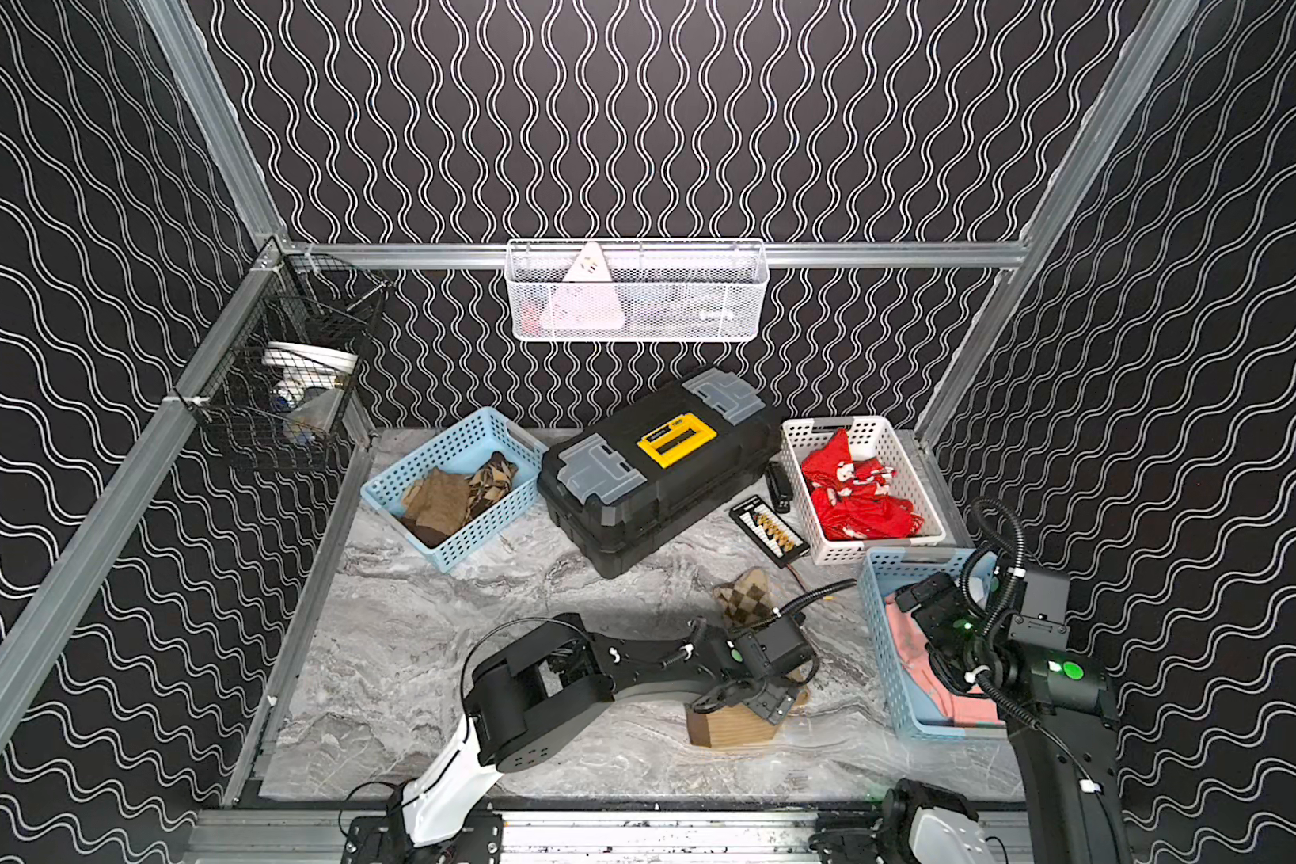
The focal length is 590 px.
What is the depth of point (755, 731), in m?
0.847
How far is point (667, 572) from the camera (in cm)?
102.3
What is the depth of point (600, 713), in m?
0.493
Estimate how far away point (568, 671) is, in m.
0.555
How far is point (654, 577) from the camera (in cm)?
101.1
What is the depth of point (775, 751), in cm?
83.9
